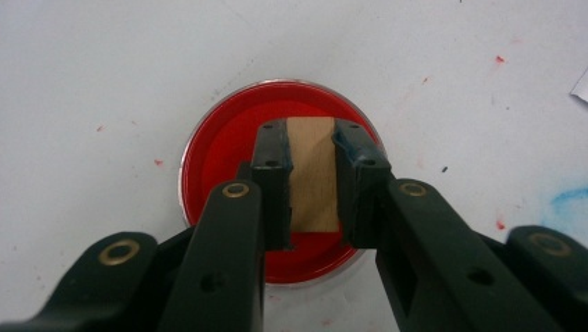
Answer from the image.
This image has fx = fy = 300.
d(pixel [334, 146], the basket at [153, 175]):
No basket in view.
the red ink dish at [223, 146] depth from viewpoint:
11.8 centimeters.
